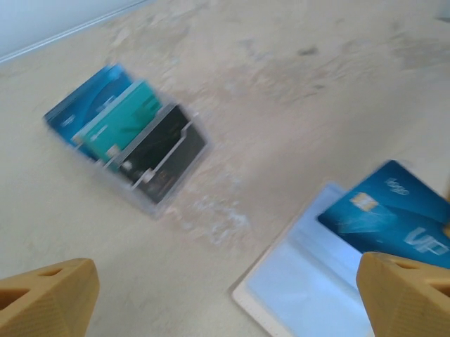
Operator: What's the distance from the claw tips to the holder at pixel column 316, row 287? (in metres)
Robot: 0.178
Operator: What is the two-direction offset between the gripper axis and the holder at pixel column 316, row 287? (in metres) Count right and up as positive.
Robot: [0.080, -0.125]
